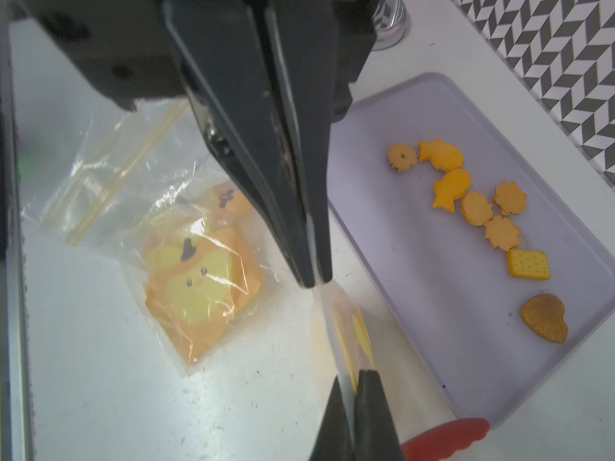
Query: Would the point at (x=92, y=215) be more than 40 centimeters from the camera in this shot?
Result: no
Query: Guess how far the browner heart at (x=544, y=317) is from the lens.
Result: 25.0 centimeters
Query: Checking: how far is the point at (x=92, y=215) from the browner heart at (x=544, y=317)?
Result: 50.7 centimeters
